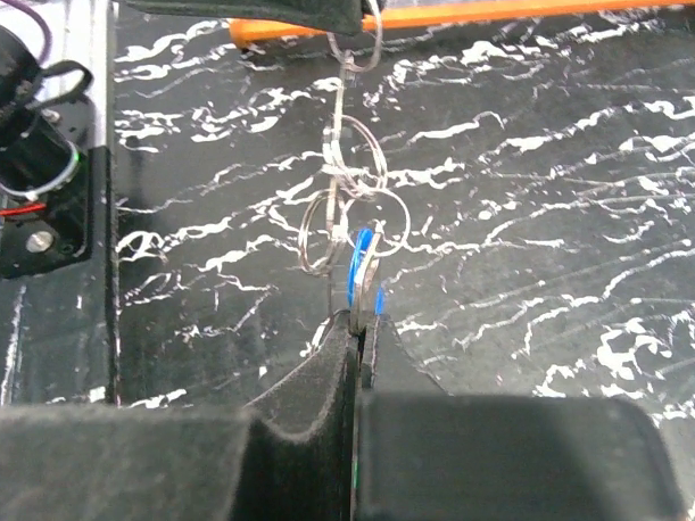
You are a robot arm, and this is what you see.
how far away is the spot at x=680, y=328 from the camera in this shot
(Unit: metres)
0.301 metres

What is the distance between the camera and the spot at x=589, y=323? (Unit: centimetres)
31.3 centimetres

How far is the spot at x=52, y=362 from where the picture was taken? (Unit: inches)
14.2 inches

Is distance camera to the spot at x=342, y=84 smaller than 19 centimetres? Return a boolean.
False

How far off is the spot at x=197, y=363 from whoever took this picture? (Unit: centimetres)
34.2 centimetres

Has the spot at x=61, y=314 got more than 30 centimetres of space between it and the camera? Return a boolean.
True

